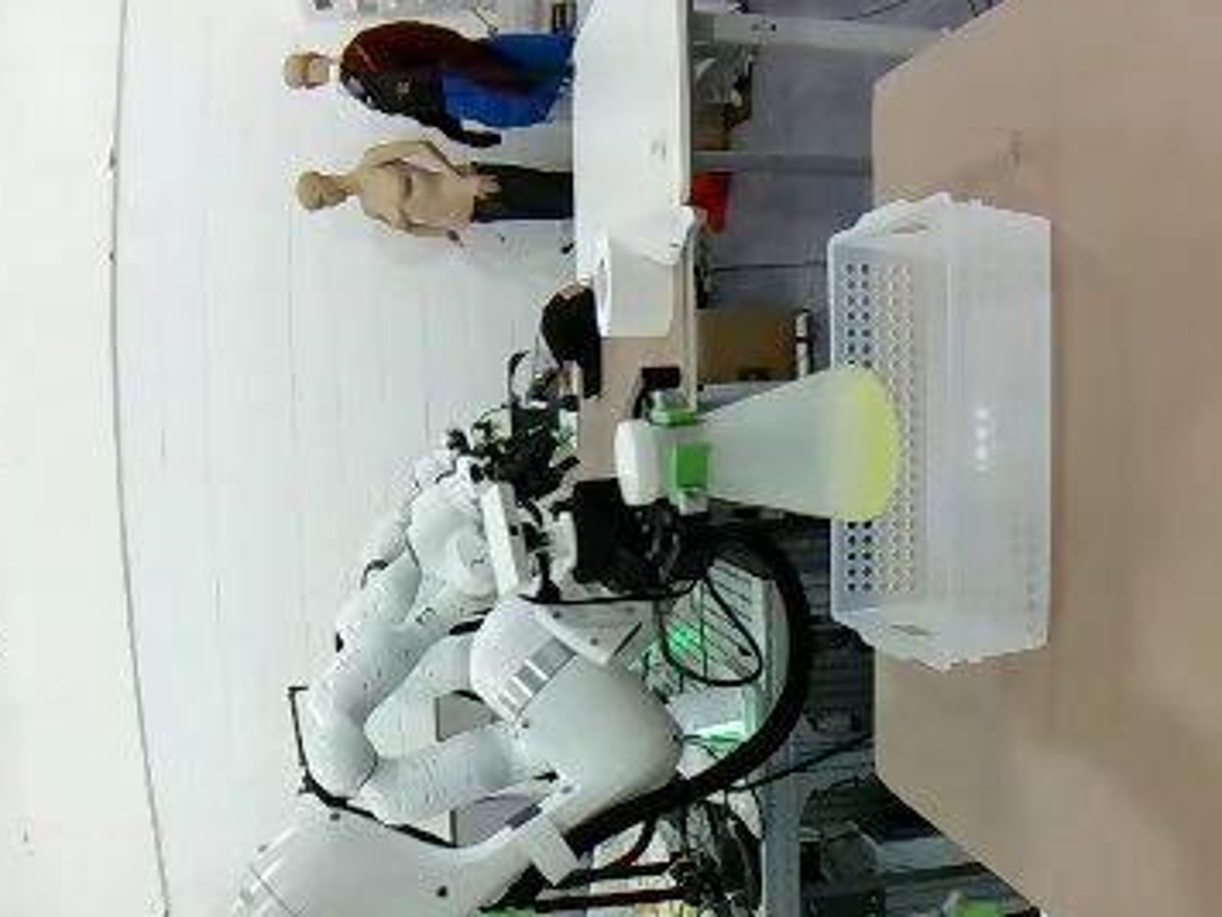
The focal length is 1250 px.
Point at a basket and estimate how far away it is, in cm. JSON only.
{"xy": [962, 510], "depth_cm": 72.9}
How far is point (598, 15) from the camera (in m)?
2.266
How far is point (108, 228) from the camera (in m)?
3.914
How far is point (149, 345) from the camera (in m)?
4.019
